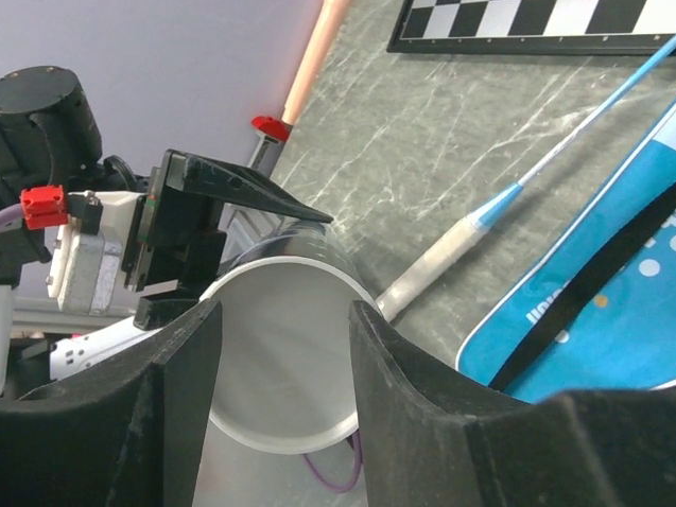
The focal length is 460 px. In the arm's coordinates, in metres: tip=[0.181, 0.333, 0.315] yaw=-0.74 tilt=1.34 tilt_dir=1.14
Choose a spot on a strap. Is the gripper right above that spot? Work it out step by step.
Strap: at (628, 241)
Spot straight below the gripper: (628, 355)
Error right in the image ≈ 0.018 m
Error up in the image ≈ 0.078 m
Image right, in the arm's axes = (cos(yaw), sin(yaw)) = (cos(-0.74), sin(-0.74)) = (0.738, -0.674)
Image up, in the arm's axes = (-sin(yaw), cos(yaw)) = (0.674, 0.738)
Move = error right * image right + error up * image up = 0.018 * (0.738, -0.674) + 0.078 * (0.674, 0.738) = (0.066, 0.045) m
Goal = tip + move = (0.181, 0.333) + (0.066, 0.045) = (0.247, 0.378) m
Distance to move = sqrt(0.066^2 + 0.045^2) = 0.080 m
Lined up (within 0.02 m)? 0.080 >= 0.02, so no
